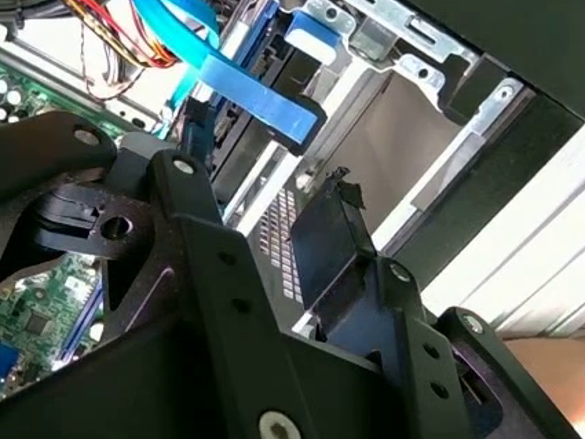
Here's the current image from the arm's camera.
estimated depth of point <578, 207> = 15.5 inches
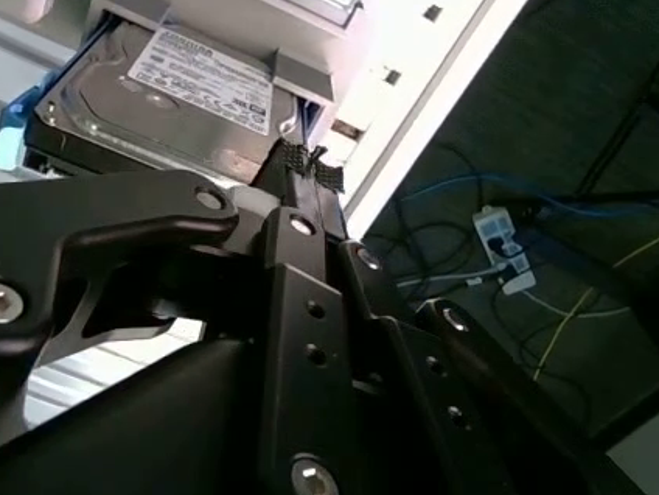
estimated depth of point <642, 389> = 65.3 inches
